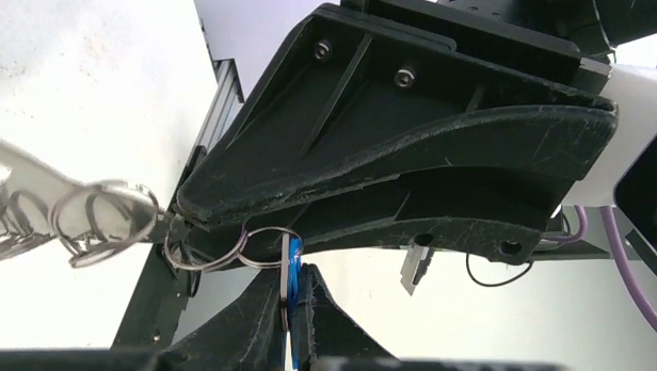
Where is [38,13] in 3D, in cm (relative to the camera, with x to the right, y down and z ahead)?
(-22.9, -13.6, 36.2)

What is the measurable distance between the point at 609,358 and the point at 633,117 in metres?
2.897

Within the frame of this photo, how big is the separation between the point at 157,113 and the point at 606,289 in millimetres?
2863

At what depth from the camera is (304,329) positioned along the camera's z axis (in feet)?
0.286

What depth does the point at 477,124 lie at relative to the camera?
13.5cm

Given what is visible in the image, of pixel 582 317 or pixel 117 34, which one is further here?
pixel 582 317

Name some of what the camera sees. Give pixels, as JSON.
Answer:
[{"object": "keyring", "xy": [60, 220]}]

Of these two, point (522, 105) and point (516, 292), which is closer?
point (522, 105)

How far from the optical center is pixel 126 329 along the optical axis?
48.4 cm

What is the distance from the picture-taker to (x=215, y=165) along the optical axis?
134mm

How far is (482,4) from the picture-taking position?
0.185m

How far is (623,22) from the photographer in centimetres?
19.1

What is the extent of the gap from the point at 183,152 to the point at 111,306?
0.810 feet

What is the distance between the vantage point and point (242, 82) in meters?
0.853

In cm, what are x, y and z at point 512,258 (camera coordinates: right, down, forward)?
(6.8, 2.7, 17.2)

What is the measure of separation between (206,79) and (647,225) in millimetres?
652

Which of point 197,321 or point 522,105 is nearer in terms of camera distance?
point 522,105

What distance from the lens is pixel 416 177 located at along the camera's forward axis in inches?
6.52
